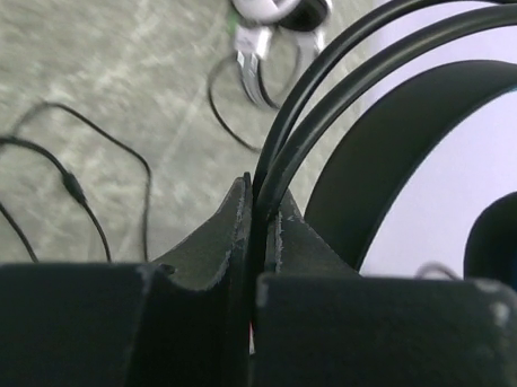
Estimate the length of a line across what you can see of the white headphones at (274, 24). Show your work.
Actual size ≈ 11.9 cm
Edge pixels: (237, 27), (324, 22)
Size in the image = √((324 - 237)² + (27 - 22)²) = 87 px
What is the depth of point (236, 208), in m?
0.11
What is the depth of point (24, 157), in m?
0.38
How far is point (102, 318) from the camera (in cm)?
3.1
